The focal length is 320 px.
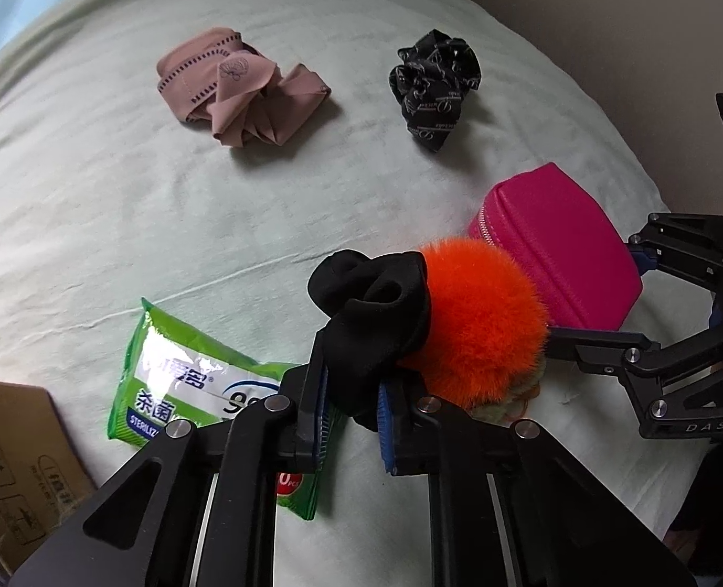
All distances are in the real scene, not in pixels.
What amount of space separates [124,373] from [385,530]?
0.435 feet

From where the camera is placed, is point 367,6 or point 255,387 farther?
point 367,6

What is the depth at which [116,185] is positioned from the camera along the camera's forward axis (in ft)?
0.467

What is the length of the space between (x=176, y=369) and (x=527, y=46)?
1.457ft

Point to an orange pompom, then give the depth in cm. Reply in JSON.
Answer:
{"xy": [479, 323], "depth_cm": 9.5}

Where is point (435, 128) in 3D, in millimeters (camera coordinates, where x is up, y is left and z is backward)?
(92, -43, -162)

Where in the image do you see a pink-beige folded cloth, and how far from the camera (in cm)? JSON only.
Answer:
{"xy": [237, 87], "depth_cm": 13.6}

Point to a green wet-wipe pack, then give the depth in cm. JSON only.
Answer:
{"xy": [185, 376], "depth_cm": 11.1}

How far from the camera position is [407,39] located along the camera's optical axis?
0.219 metres

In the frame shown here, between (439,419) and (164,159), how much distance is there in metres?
0.189

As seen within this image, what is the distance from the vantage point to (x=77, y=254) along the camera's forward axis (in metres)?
0.127

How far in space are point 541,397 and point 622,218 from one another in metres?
0.171

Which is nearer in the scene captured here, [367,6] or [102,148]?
[102,148]

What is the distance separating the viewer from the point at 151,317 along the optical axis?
11.8 centimetres

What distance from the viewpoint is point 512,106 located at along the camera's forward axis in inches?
8.24

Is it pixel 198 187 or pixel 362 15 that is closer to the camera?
pixel 198 187

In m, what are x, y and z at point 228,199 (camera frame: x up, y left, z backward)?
(0.047, 0.068, -0.151)

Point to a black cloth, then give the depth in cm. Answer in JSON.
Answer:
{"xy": [379, 307], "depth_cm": 8.7}

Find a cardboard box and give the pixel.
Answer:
(1, 465)

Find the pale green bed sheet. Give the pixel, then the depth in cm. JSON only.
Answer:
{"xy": [91, 203], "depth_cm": 13.7}

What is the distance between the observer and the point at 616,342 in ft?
0.313

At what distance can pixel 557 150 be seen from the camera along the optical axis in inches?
7.95

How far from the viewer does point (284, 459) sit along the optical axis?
0.067 metres
